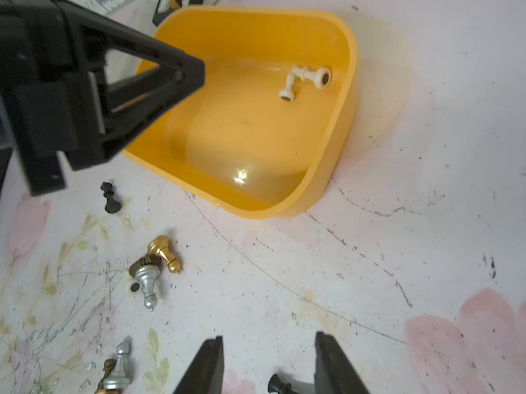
<question>Compared with the jaws, is the box at pixel (345, 110) on the left or the right?</question>
<answer>Right.</answer>
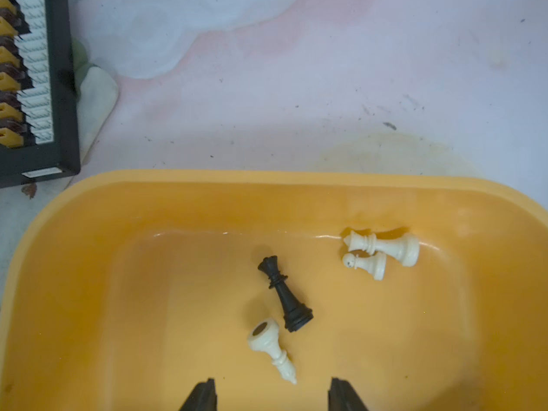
<question>Compared with the jaws, is the black connector case at pixel (5, 80) on the left or the right?</question>
<answer>Left.</answer>
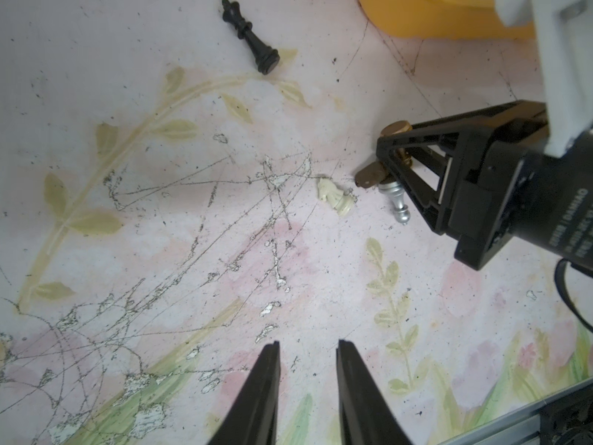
<question>Compared with the jaws, is the white knight at pixel (333, 194) on the left or the right?</question>
<answer>Right.</answer>
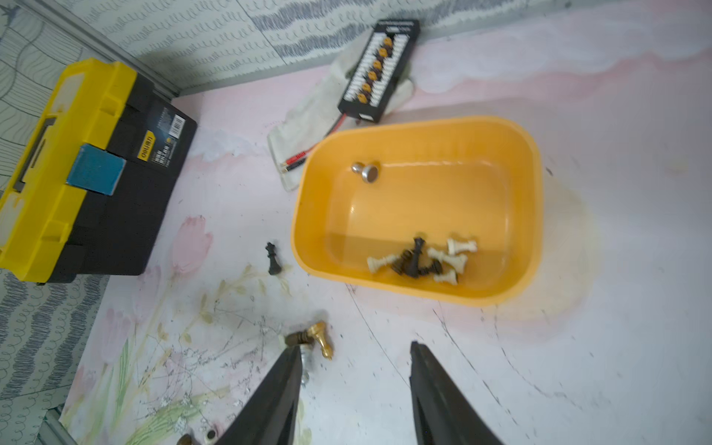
<question>Compared with the jaws, is the yellow-orange storage box at pixel (304, 231) on the left or the right?</question>
<answer>Left.</answer>
